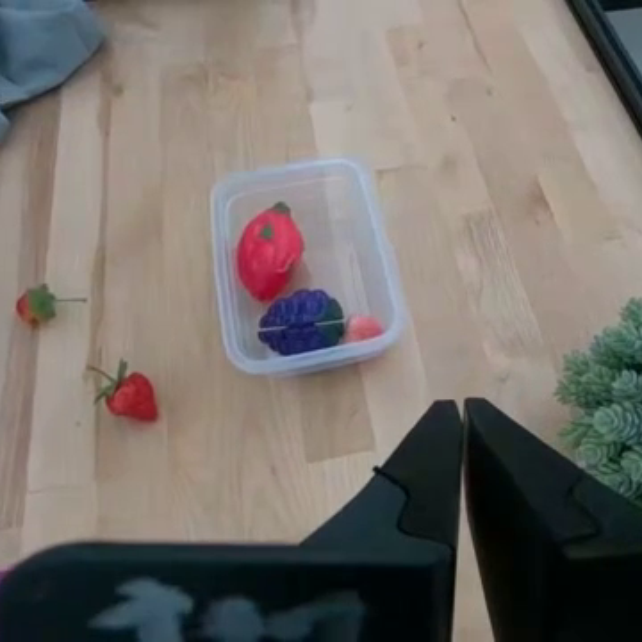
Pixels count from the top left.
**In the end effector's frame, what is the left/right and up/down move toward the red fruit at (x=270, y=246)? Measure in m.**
Left 0.107 m and down 0.040 m

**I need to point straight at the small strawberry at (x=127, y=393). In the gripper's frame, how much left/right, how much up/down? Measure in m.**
Left 0.196 m and down 0.124 m

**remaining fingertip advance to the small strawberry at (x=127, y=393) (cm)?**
25.0 cm

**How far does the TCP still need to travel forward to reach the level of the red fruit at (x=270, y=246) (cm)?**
31.9 cm

